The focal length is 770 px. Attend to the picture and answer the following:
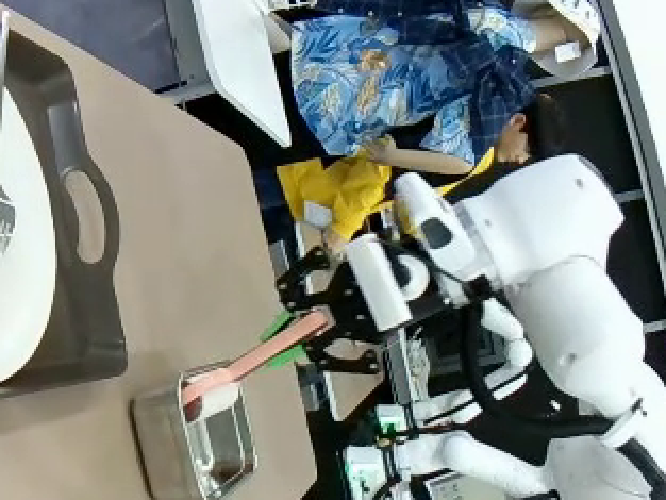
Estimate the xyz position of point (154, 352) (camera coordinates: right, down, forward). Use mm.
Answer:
(-178, 101, 754)

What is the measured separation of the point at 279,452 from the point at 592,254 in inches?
23.86

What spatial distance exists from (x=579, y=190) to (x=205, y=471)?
0.472 meters

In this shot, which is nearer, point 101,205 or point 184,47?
point 101,205

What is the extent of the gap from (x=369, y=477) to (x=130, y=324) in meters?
1.660

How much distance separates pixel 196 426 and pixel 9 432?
283 millimetres

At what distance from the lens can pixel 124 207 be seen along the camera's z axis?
2.518ft

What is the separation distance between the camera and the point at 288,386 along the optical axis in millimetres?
1233

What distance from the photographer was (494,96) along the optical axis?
194.4 cm

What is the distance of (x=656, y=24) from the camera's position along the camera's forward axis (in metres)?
4.374

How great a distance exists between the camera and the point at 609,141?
15.050ft

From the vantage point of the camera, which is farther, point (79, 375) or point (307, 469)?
point (307, 469)

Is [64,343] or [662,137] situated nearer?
[64,343]

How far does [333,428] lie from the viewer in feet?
7.174

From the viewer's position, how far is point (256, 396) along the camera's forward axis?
1.047 metres

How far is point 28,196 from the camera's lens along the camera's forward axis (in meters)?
0.549

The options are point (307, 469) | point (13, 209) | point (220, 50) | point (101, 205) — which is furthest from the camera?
point (220, 50)

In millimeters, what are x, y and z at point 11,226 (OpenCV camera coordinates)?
(-224, -20, 512)

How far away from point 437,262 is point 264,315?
58.2cm

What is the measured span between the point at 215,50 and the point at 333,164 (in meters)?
1.023

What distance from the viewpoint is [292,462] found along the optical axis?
1.144 metres

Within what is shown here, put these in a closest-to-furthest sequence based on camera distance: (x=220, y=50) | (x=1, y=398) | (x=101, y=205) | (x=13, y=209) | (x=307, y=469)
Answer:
1. (x=1, y=398)
2. (x=13, y=209)
3. (x=101, y=205)
4. (x=307, y=469)
5. (x=220, y=50)

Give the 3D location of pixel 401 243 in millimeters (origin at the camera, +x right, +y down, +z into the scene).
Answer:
(58, -6, 652)
